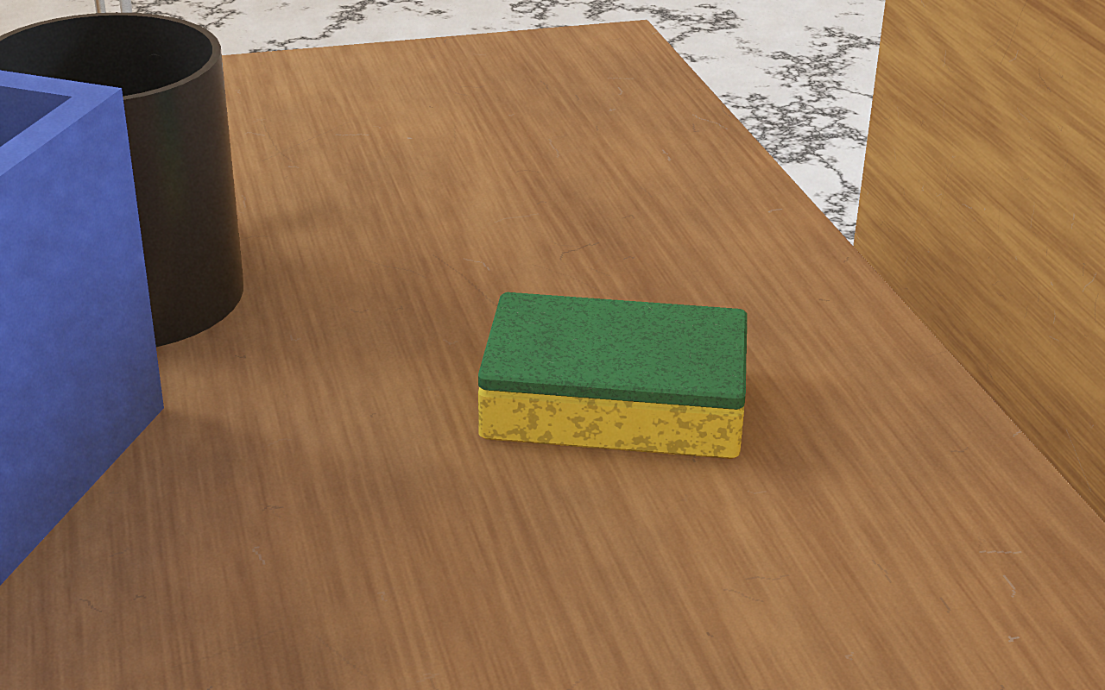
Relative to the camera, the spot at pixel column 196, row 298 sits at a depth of 600 mm.
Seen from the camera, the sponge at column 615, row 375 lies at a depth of 538 mm.
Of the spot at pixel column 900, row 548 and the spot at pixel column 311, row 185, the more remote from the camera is the spot at pixel column 311, row 185.
